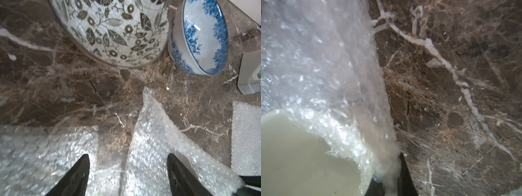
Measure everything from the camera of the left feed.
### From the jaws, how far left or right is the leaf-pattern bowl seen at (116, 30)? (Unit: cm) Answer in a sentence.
Centering the tool tip on the leaf-pattern bowl seen at (116, 30) calls for a sideways translation of 1.4 cm left.

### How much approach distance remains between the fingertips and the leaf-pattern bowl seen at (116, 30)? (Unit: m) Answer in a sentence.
In the pointing direction, the distance still to close between the jaws and the leaf-pattern bowl seen at (116, 30) is 0.105 m.

